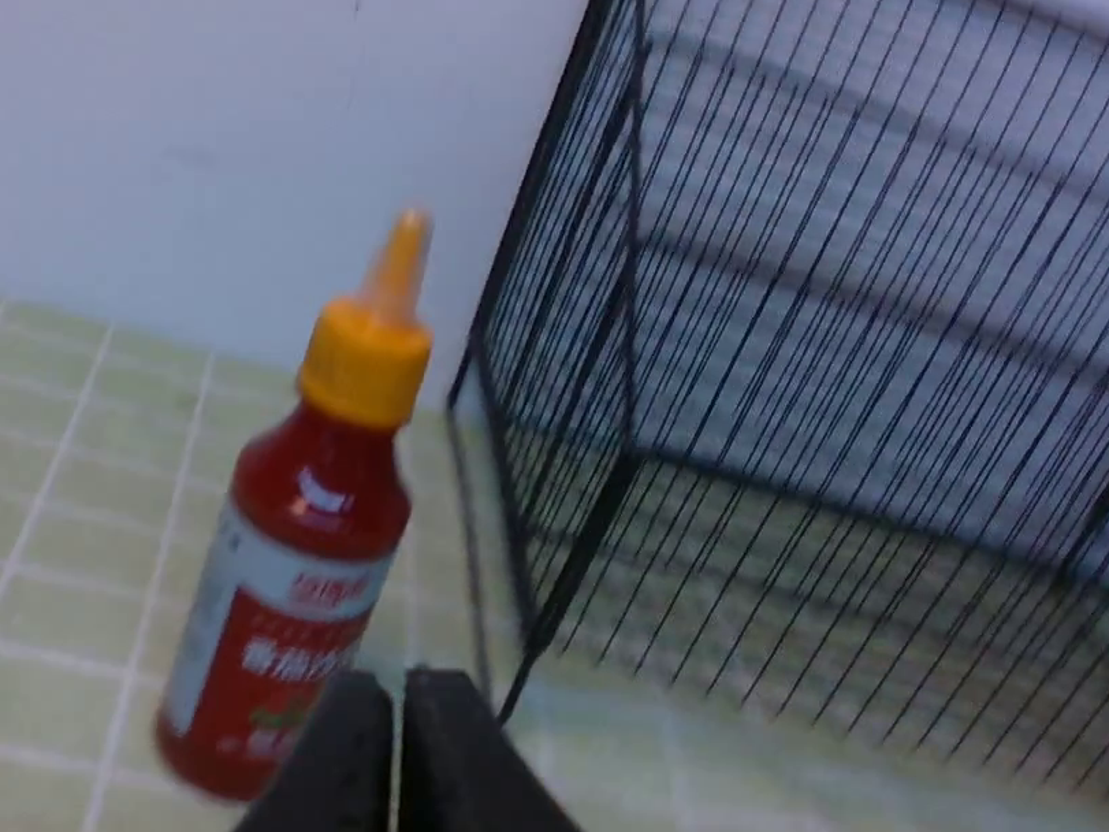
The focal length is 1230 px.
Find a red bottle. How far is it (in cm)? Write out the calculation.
Pixel: (317, 508)
Opposite edges: (207, 791), (427, 217)
Size in the image = sqrt((427 - 207)^2 + (791 - 217)^2) = 615 px
Actual size: about 17.8 cm
Depth = focal length * actual size / size in the image = 1230 * 17.8 / 615 = 35.6 cm
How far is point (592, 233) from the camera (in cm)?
54.1
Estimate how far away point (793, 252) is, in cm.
59.2
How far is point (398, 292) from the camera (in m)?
0.32
